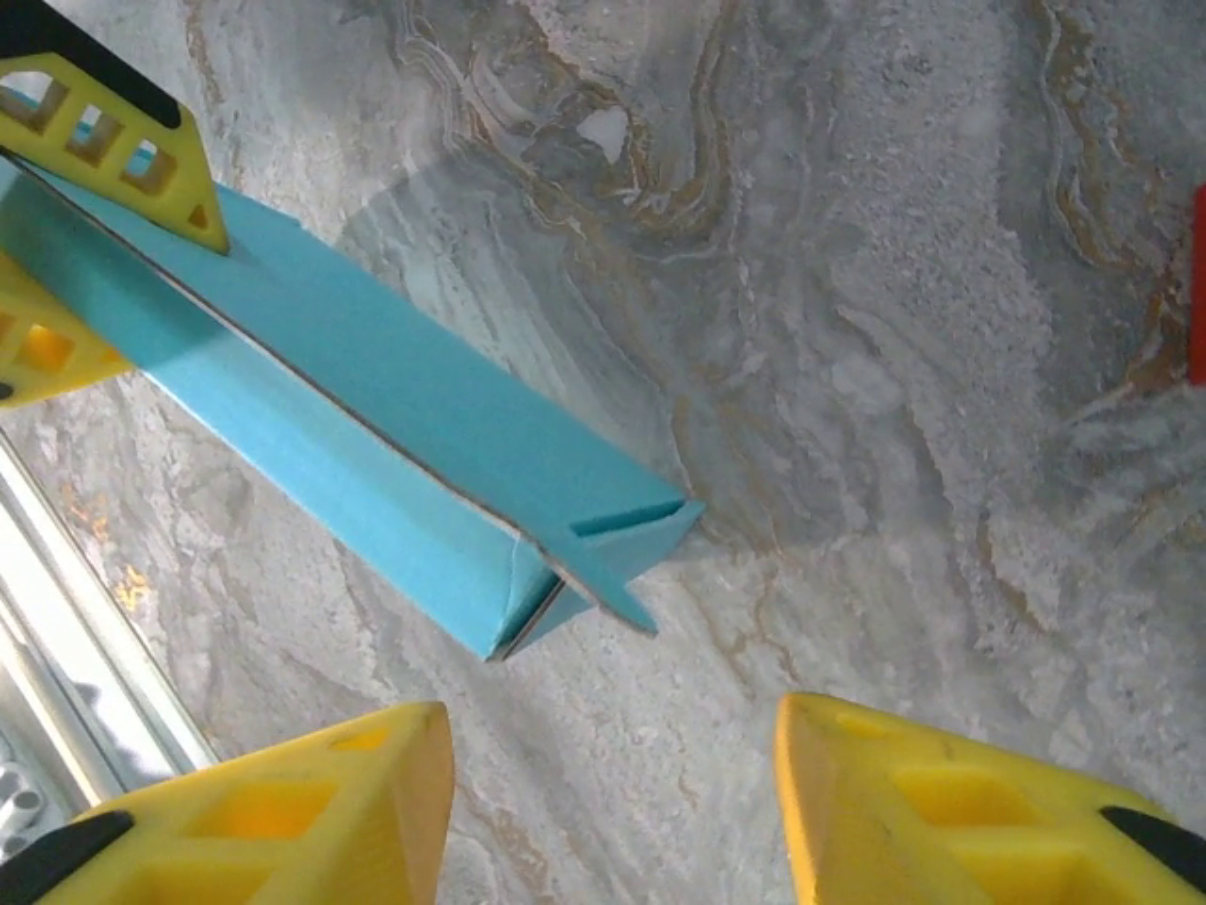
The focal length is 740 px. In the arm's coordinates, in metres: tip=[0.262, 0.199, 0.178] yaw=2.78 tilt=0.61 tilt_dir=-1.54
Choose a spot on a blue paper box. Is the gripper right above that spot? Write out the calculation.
Blue paper box: at (504, 517)
Spot straight below the gripper: (738, 609)
Error right in the picture ≈ -0.020 m
Error up in the picture ≈ 0.028 m
Picture right, in the arm's axes = (cos(yaw), sin(yaw)) = (cos(2.78), sin(2.78)) = (-0.935, 0.354)
Picture up, in the arm's axes = (-sin(yaw), cos(yaw)) = (-0.354, -0.935)
Move = error right * picture right + error up * picture up = -0.020 * (-0.935, 0.354) + 0.028 * (-0.354, -0.935) = (0.009, -0.033) m
Goal = tip + move = (0.262, 0.199) + (0.009, -0.033) = (0.271, 0.166) m
Length of the move = sqrt(0.009^2 + (-0.033)^2) = 0.034 m
Lined up (within 0.02 m)? 0.034 >= 0.02, so no
